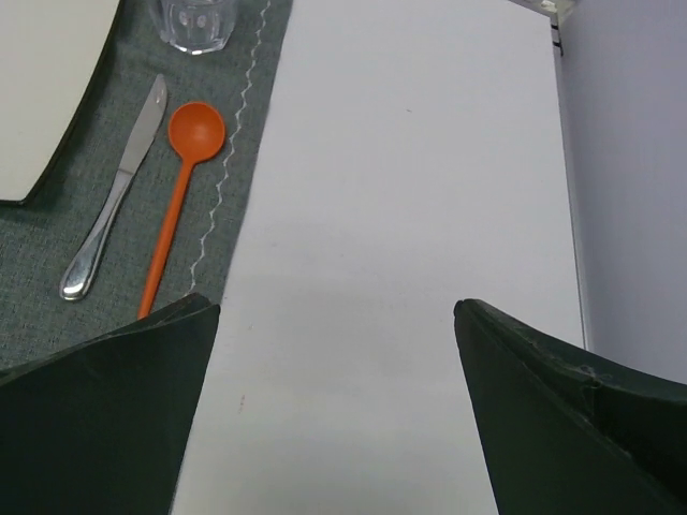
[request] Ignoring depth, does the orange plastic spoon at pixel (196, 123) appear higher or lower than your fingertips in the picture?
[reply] higher
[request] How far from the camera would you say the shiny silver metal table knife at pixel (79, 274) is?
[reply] 27.4 cm
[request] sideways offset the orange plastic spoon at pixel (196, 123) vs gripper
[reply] 10.8 cm to the left
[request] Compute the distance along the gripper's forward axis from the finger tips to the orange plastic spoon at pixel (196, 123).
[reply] 20.1 cm
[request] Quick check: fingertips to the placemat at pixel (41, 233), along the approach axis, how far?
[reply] 10.5 cm
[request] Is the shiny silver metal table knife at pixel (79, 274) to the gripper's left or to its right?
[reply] left
